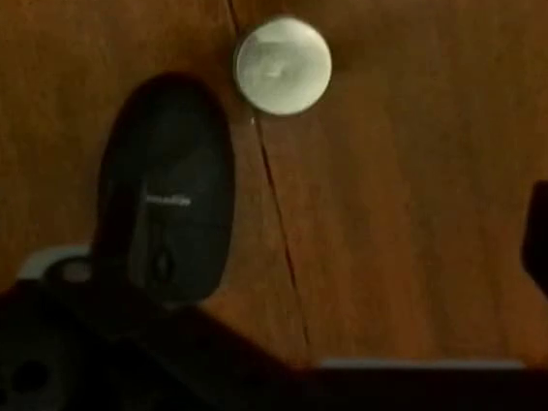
### Which side of the lid located at (284, 66), left or right in the camera view, faces away from the black mouse located at (178, 164)?
right

### Is the black mouse located at (178, 164) more or less of a hazard to an arm working on the left side of the view than to one on the right?
more

